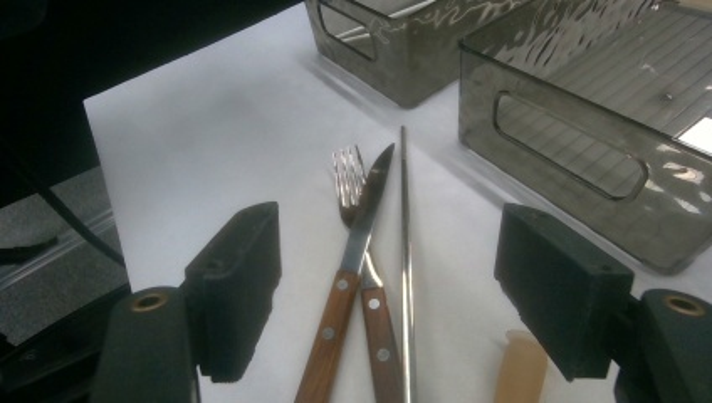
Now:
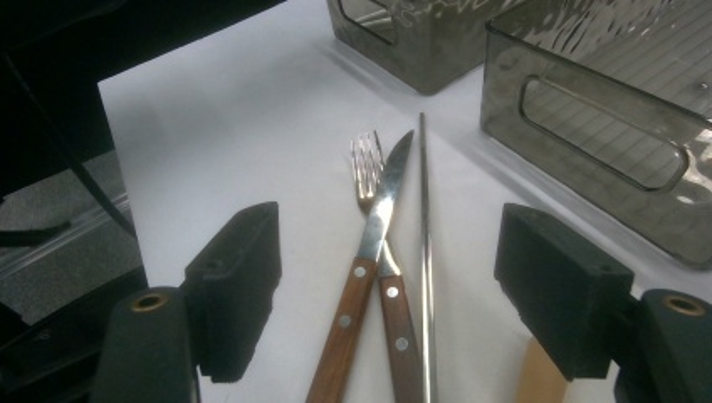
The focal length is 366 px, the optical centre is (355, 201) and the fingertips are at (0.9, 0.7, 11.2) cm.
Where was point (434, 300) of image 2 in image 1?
[414, 310]
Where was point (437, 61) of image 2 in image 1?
[416, 75]
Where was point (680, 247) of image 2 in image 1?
[648, 253]
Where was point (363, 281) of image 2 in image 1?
[346, 293]
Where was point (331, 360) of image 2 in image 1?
[315, 372]
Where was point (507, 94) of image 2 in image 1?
[482, 108]
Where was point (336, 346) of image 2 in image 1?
[320, 359]
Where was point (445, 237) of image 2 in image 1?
[425, 248]
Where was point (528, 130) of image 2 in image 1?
[503, 142]
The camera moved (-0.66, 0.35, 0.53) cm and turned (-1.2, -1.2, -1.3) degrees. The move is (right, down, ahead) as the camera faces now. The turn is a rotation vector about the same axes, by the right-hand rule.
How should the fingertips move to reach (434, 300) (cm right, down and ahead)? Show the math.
Match in image 1: (414, 310)
Lens distortion: small
Without the rotation = (414, 310) rotated by (1.2, 1.2, 1.3) degrees = (419, 303)
Shift in x = 419 - 434 = -15 px
Pixels from centre = 419 - 355 = 64 px
Depth = (focal length × move right - pixels from centre × move ahead) / shift = (366 × (-0.66) - 64 × 0.53) / (-15) = (-241.56 - 33.92) / (-15) = -275.48 / (-15) = 18.4 cm
Right of the camera = (x - centre x) × depth / focal length = (434 - 355) × 18.4 / 366 = 4.0 cm
Down from the camera = (y - centre y) × depth / focal length = (300 - 201) × 18.4 / 366 = 5.0 cm
Offset = (right, down, depth) - fingertips = (4.0, 5.0, 18.4) - (0.9, 0.7, 11.2) = (3.1, 4.3, 7.2) cm
Between the fingers? no
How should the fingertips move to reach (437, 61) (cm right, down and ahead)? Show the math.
Match in image 1: (416, 75)
Lens distortion: small
Without the rotation = (416, 75) rotated by (1.2, 1.2, 1.3) degrees = (427, 67)
Shift in x = 427 - 437 = -10 px
Pixels from centre = 427 - 355 = 72 px
Depth = (focal length × move right - pixels from centre × move ahead) / shift = (366 × (-0.66) - 72 × 0.53) / (-10) = (-241.56 - 38.16) / (-10) = -279.72 / (-10) = 28.0 cm
Right of the camera = (x - centre x) × depth / focal length = (437 - 355) × 28.0 / 366 = 6.3 cm
Down from the camera = (y - centre y) × depth / focal length = (61 - 201) × 28.0 / 366 = -10.7 cm
Offset = (right, down, depth) - fingertips = (6.3, -10.7, 28.0) - (0.9, 0.7, 11.2) = (5.4, -11.4, 16.8) cm
Between the fingers? no
